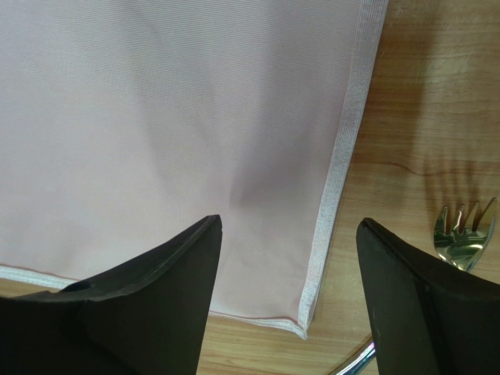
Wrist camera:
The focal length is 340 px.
Q: Which direction, left or right, aligns the end effector with the napkin at (139, 109)? Tell me briefly.
A: Looks like left.
Q: Which direction, left or right, aligns the end effector with the fork tines at (464, 235)? Tell me briefly.
A: Looks like right.
Q: If the hand keeps moving straight where it points, how far until the fingertips are level with the napkin at (139, 109)? Report lengths in millimeters. Tell me briefly.
A: Roughly 42 mm.
Q: Say the depth of the fork tines at (464, 235). Report lengths in millimeters. Answer in a sentence.
A: That's 163 mm.
